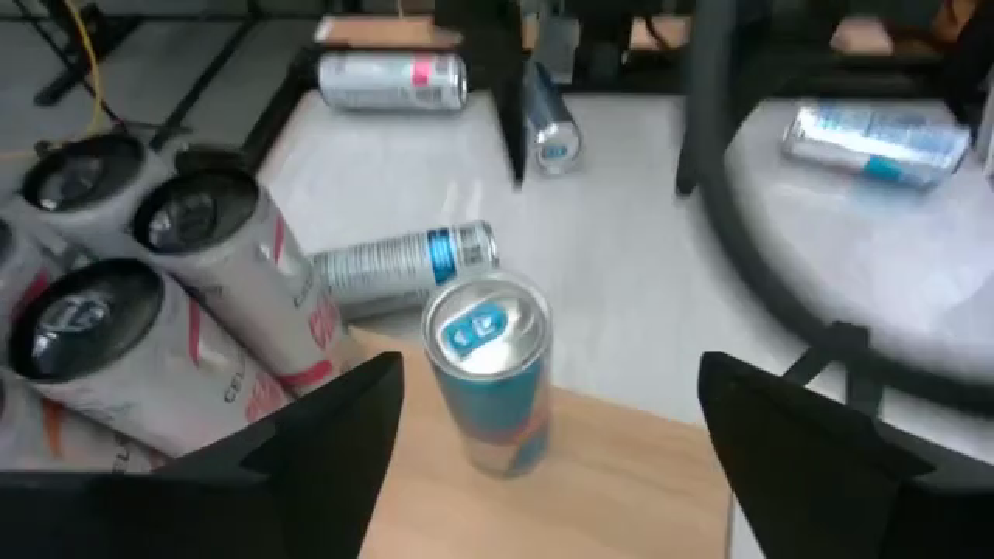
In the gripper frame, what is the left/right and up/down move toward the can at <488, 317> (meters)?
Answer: You'd move 0.015 m to the left and 0.023 m down.
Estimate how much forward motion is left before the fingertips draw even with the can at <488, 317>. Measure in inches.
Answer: Still 3.2 in.
